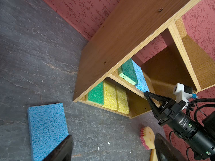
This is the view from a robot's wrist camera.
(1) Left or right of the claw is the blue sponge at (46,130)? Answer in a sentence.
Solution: Aligning the TCP with the blue sponge at (46,130) requires a shift to the left.
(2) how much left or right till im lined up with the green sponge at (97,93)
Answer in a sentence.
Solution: The horizontal offset in the image from the tool tip to the green sponge at (97,93) is 0.060 m left.
